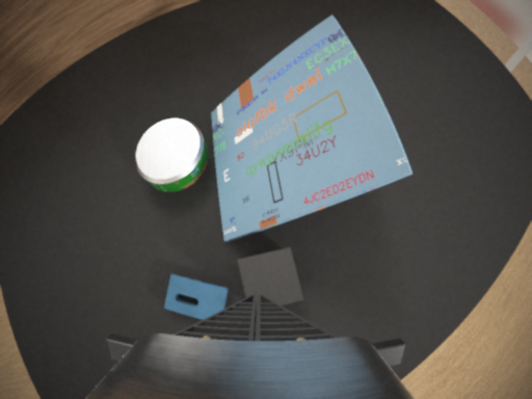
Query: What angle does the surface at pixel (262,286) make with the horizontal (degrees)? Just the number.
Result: 0
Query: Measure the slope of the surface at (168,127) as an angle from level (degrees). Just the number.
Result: 0
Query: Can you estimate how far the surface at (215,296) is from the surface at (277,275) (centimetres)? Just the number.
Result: 7.4
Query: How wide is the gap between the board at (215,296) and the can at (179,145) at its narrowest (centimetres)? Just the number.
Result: 9.4
